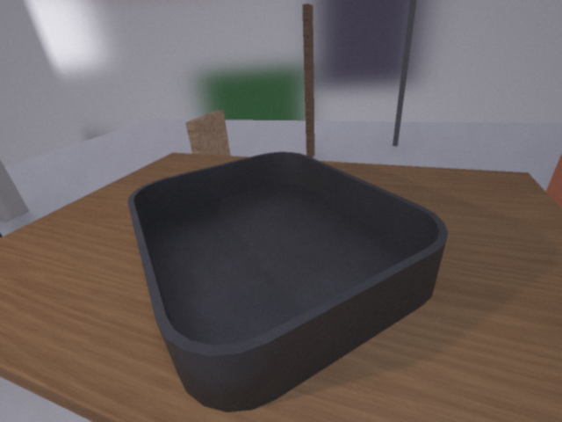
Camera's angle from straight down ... 61 deg
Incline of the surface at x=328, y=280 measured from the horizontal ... 0 deg
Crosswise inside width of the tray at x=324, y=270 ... 0.26 meters
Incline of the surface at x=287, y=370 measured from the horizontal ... 90 deg
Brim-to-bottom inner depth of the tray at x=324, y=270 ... 0.06 meters
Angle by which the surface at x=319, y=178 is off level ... 90 deg
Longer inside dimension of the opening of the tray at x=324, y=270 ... 0.32 meters
